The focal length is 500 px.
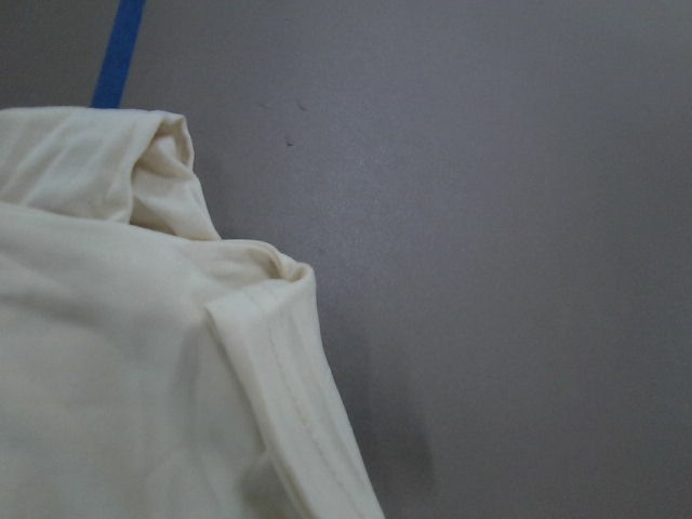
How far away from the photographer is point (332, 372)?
18.5 centimetres

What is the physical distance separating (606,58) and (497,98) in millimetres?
101

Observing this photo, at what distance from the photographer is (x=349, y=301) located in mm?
198

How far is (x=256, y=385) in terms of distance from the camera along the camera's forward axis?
0.503 feet

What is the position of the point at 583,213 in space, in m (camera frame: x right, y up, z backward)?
(0.121, 0.023, -0.256)

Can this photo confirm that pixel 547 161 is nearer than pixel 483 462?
No

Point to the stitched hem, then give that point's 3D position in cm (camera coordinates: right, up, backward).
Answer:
(287, 390), at (-1.9, -4.3, -16.1)

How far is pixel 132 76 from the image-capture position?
0.204 m

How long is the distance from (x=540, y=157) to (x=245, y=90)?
0.501 ft

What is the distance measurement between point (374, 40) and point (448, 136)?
6.3 centimetres

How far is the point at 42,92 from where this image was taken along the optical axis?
0.189 metres

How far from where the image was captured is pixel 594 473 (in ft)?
0.672

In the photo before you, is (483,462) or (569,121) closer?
(483,462)

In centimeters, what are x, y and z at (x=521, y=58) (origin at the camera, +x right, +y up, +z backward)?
(10.0, 11.4, -28.6)

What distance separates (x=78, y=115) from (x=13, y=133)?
0.86 inches

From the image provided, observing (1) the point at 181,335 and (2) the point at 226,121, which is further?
(2) the point at 226,121

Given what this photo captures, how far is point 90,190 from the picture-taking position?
0.174 m

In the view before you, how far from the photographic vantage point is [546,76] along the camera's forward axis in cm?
28.8
